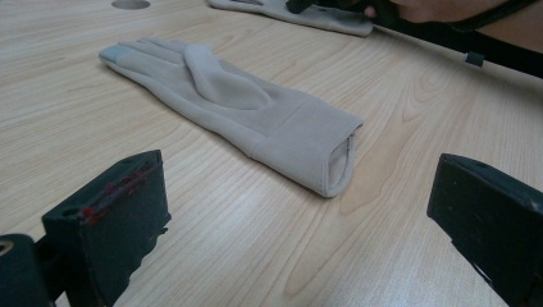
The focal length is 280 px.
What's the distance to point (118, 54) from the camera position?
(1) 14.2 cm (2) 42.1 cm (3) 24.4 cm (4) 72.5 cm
3
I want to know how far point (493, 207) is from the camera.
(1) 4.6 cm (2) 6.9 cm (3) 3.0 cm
2
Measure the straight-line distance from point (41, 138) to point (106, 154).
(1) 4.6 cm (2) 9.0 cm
1
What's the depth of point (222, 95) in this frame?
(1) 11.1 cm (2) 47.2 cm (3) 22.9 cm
3
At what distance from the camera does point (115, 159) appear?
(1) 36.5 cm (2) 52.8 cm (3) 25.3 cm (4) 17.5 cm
4
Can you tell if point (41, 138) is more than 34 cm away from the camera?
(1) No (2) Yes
1
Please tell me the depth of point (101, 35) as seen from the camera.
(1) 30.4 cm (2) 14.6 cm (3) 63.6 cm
1
